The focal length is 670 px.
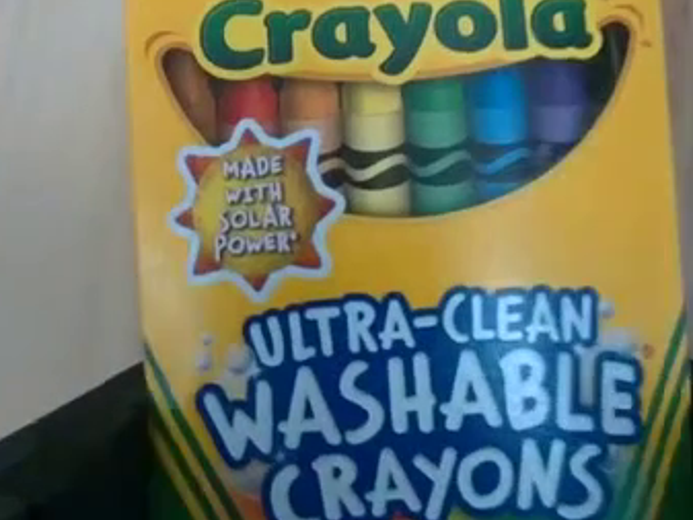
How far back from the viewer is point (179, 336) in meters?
0.08

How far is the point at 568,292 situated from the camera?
0.08 metres

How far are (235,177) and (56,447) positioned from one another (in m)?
0.04

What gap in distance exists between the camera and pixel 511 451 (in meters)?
0.08

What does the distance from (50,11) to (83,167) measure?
0.03 metres

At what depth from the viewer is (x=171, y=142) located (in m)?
0.08

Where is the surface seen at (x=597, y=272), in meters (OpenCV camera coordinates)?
(0.031, 0.001, 0.082)

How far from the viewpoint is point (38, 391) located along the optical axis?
10.4 centimetres

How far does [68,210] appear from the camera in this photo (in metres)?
0.10

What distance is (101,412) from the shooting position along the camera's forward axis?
0.255ft

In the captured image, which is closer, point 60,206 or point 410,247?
point 410,247

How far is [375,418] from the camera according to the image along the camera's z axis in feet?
0.26

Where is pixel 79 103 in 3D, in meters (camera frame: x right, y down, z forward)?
(-0.043, -0.025, 0.106)

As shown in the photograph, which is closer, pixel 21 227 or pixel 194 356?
pixel 194 356

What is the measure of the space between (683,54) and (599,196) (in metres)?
0.04

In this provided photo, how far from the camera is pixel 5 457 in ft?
0.22

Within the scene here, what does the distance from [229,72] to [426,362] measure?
0.143 feet

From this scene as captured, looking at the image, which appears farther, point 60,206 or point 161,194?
point 60,206

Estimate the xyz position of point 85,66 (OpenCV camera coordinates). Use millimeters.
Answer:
(-42, -31, 106)

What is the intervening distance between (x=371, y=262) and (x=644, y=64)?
43 mm
